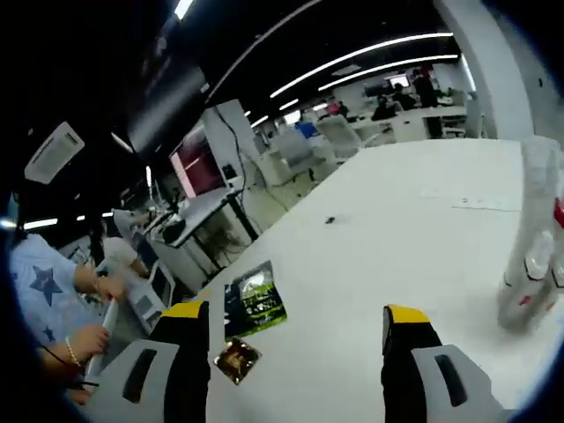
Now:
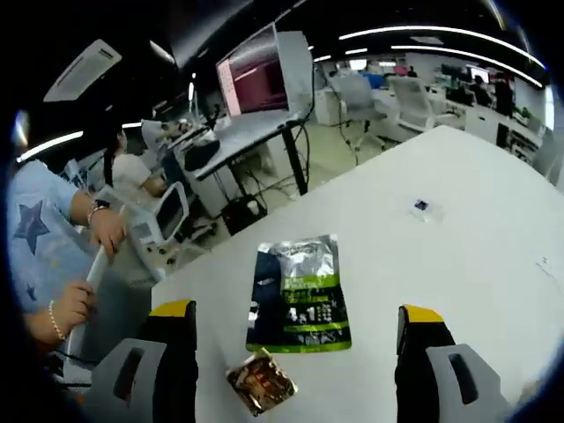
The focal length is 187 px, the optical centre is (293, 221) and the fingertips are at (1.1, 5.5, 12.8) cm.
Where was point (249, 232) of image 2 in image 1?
[219, 276]
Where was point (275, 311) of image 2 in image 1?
[239, 313]
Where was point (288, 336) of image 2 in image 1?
[249, 324]
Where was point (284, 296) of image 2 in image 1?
[243, 303]
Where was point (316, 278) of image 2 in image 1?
[261, 287]
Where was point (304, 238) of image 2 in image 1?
[253, 267]
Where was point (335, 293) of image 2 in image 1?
[273, 291]
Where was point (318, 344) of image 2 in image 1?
[267, 322]
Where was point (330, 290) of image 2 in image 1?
[270, 290]
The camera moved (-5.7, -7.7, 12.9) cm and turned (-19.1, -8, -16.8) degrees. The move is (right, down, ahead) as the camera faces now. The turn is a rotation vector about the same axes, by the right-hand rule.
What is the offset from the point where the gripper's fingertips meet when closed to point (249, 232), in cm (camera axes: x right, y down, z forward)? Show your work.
In image 1: (219, 276)
Lens distortion: too large to triangulate
Estimated depth ≈ 32.0 cm
Right of the camera = (x - centre x) × depth / focal length = (249 - 293) × 32.0 / 187 = -7.5 cm
Down from the camera = (y - centre y) × depth / focal length = (232 - 221) × 32.0 / 187 = 1.9 cm
Offset = (right, down, depth) - fingertips = (-7.5, 1.9, 32.0) - (1.1, 5.5, 12.8) = (-8.6, -3.6, 19.2) cm
Would the fingertips close on that exact spot? no
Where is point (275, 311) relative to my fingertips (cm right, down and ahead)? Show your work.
In image 1: (239, 313)
Lens distortion: noticeable, but triangulation still works here
Without the rotation = (239, 313) rotated by (19.1, 8, 16.8) degrees = (257, 230)
Parallax in y = 230 - 311 = -81 px
Pixels from centre = 230 - 221 = 9 px
Depth = (focal length × move down - pixels from centre × move ahead) / parallax = (187 × (-7.7) - 9 × 12.9) / (-81) = (-1439.9 - 116.1) / (-81) = -1556 / (-81) = 19.2 cm
Right of the camera ≈ -2.1 cm
Down from the camera ≈ 10.1 cm
Offset = (right, down, depth) - fingertips = (-2.1, 10.1, 19.2) - (1.1, 5.5, 12.8) = (-3.2, 4.6, 6.4) cm
Would the fingertips close on that exact spot? no
